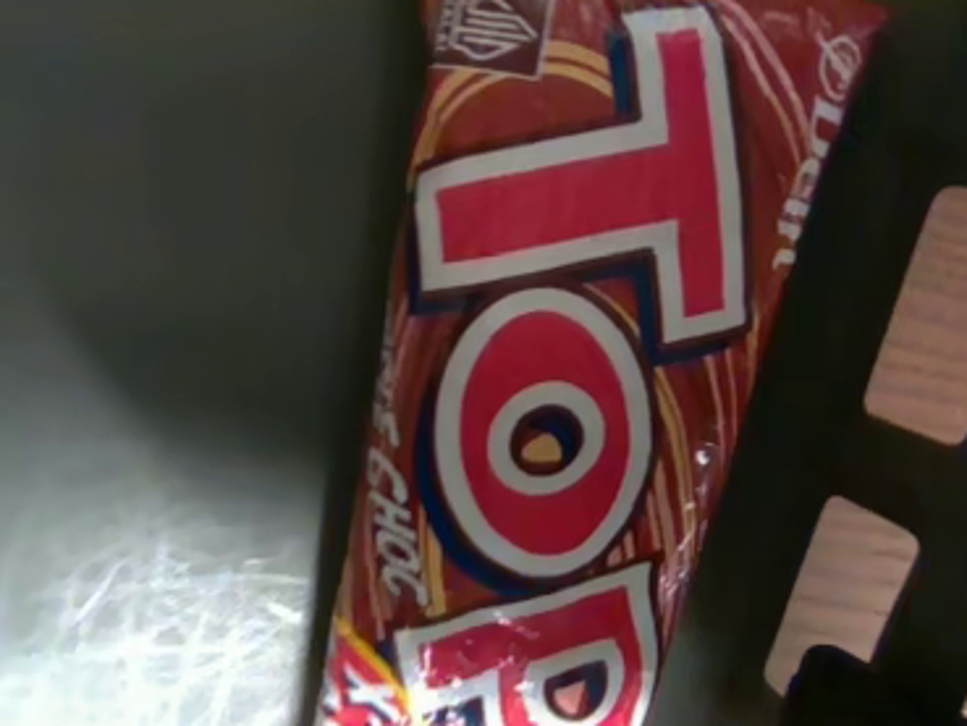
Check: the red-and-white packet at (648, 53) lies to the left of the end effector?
No
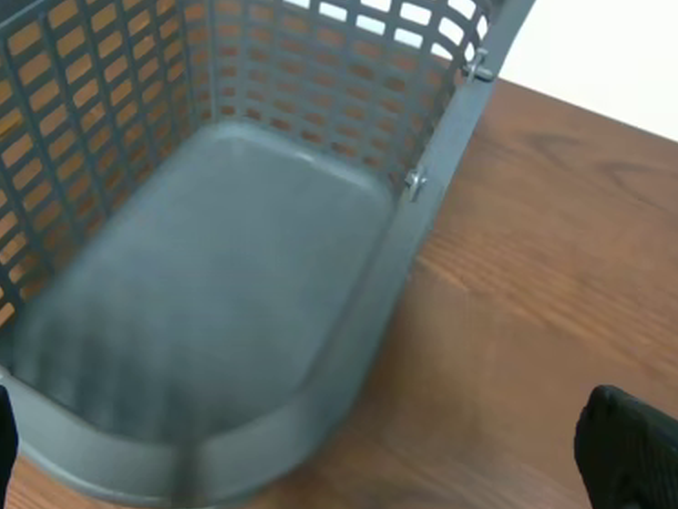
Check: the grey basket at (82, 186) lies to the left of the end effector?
Yes
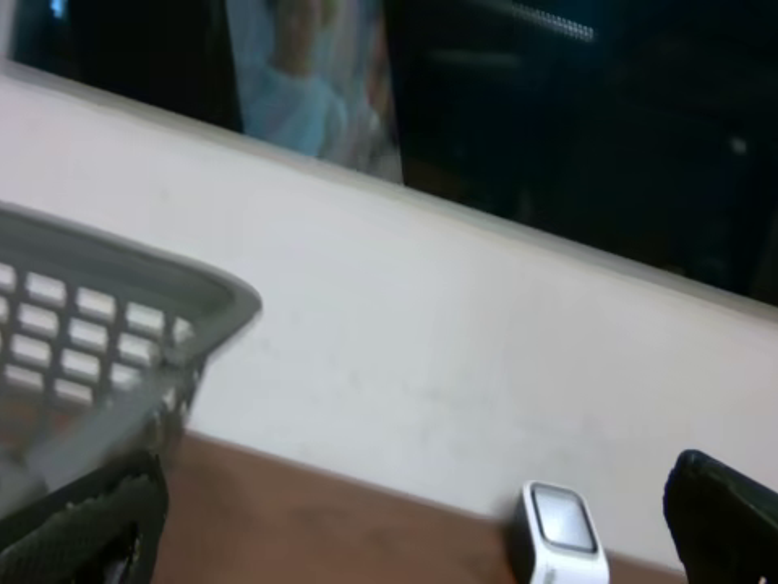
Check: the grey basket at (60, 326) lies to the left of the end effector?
Yes
